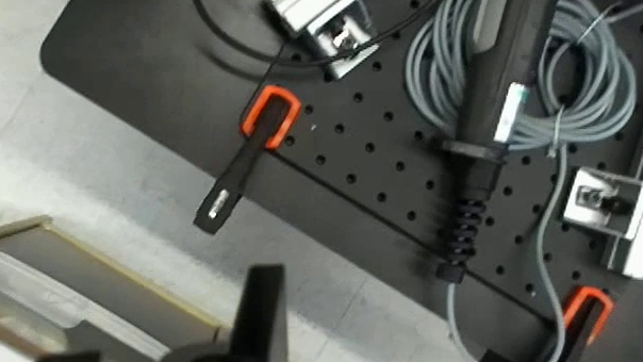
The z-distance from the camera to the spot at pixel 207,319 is 1.23 meters.
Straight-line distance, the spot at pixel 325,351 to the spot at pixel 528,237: 0.76 meters.
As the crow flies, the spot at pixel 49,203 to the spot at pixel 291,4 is 0.86 meters.
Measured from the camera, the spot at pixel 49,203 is 1.25 meters away.
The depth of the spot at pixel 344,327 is 1.27 meters.
